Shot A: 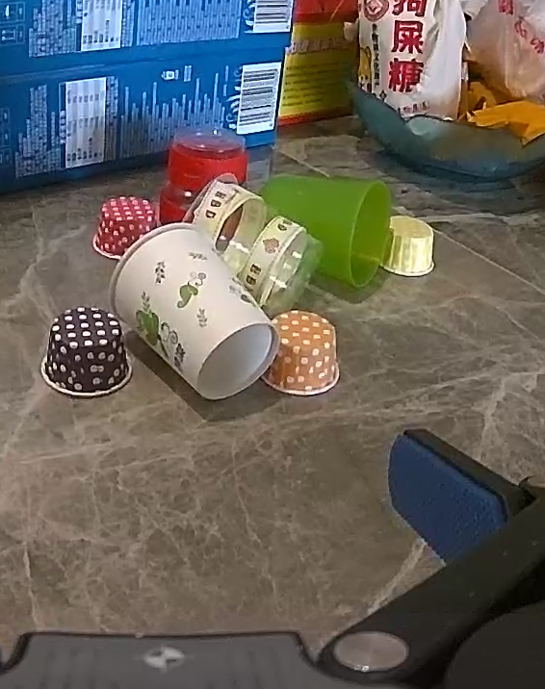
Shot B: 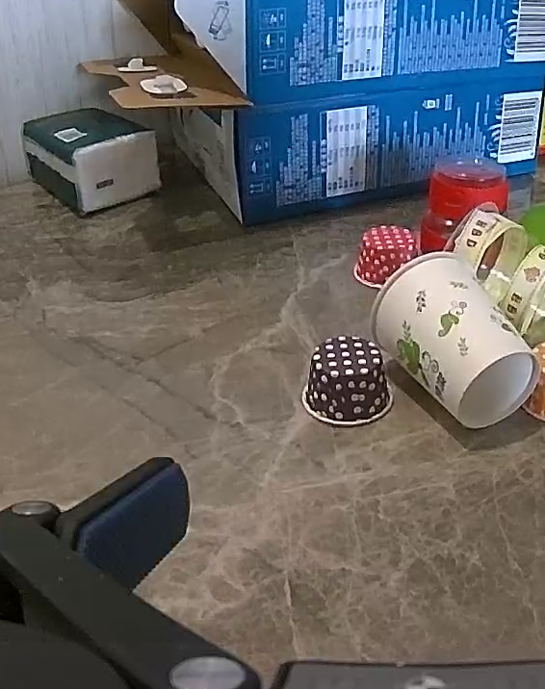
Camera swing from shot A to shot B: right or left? left
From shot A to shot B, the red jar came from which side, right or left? left
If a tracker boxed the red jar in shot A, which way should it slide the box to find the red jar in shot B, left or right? right
